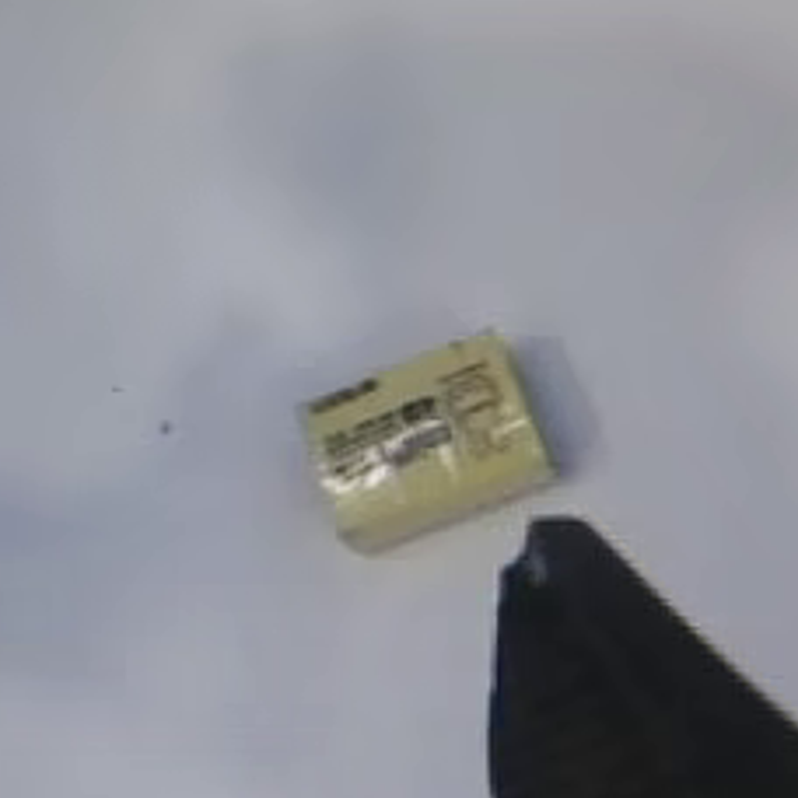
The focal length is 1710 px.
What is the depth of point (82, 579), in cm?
26.8
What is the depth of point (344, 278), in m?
0.274
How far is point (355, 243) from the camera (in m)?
0.276
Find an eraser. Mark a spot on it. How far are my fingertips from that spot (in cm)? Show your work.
Where the fingertips would meet: at (214, 574), depth ≈ 12.1 cm
Eraser: at (428, 435), depth ≈ 24.6 cm
Forward = object depth - fingertip depth = 24.6 - 12.1 = 12.5 cm
Right of the fingertips ≈ 3.0 cm
Down from the fingertips ≈ 0.6 cm
Total distance = sqrt(forward^2 + right^2 + down^2) = sqrt(12.5^2 + 3.0^2 + 0.6^2) = 12.9 cm
